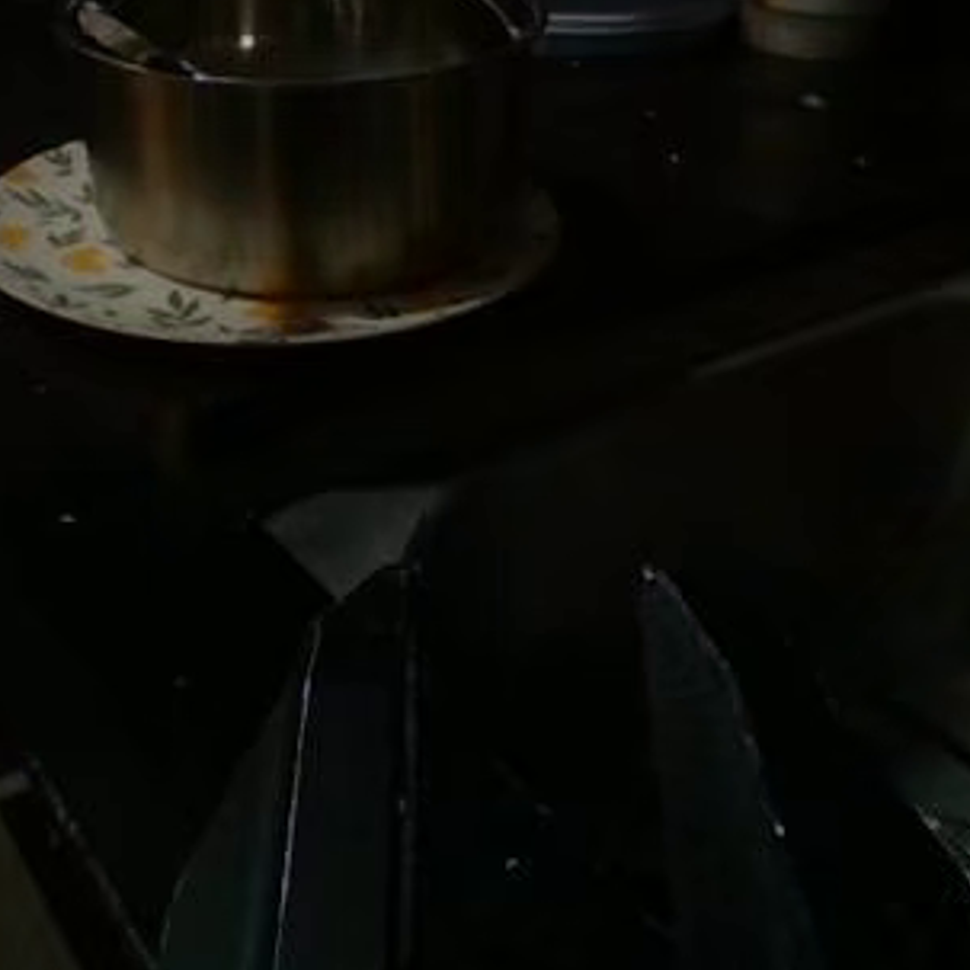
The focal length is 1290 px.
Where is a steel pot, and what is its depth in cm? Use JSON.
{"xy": [302, 113], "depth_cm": 35.8}
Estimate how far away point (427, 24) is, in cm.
45.1
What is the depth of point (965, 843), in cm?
45.4
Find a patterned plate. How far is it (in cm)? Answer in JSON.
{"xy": [75, 257], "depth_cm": 41.8}
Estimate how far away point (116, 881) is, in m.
0.221
